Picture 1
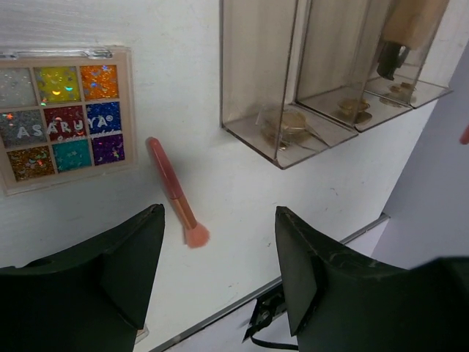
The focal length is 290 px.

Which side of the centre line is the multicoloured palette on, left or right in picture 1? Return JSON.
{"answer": "left"}
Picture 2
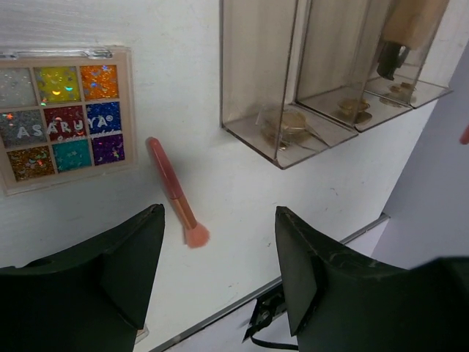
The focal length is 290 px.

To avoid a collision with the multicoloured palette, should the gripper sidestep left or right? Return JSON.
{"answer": "right"}
